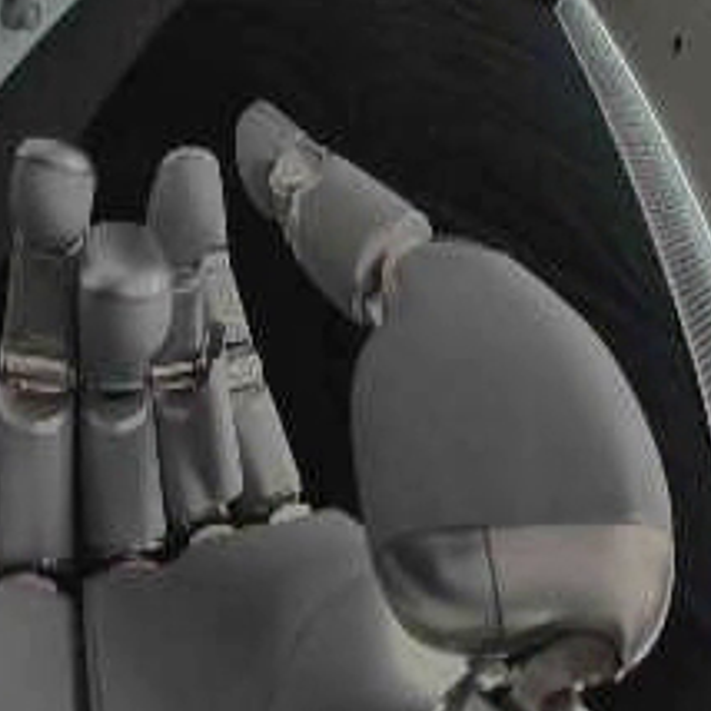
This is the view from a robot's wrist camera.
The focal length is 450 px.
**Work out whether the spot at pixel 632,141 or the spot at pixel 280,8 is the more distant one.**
The farther one is the spot at pixel 632,141.

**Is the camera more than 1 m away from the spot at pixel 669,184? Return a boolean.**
true

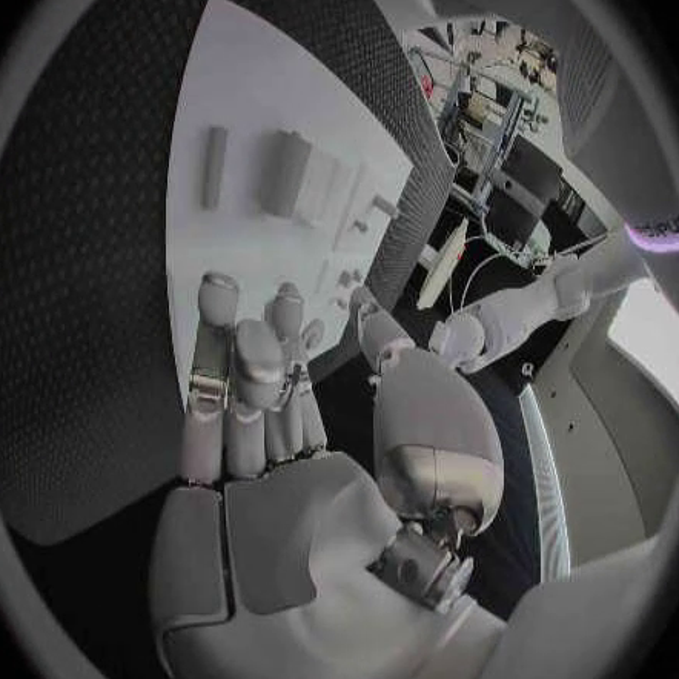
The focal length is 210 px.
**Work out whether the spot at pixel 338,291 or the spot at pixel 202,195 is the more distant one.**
The farther one is the spot at pixel 338,291.

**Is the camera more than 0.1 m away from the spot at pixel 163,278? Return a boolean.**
true

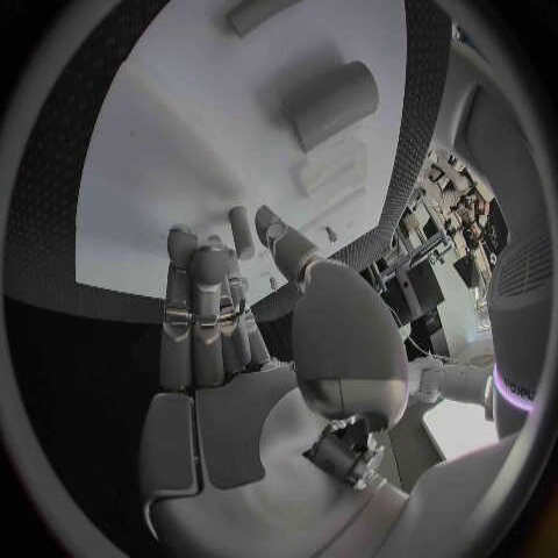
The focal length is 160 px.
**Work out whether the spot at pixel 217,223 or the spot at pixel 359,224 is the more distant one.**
The farther one is the spot at pixel 359,224.

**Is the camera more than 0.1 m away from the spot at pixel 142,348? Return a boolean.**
true

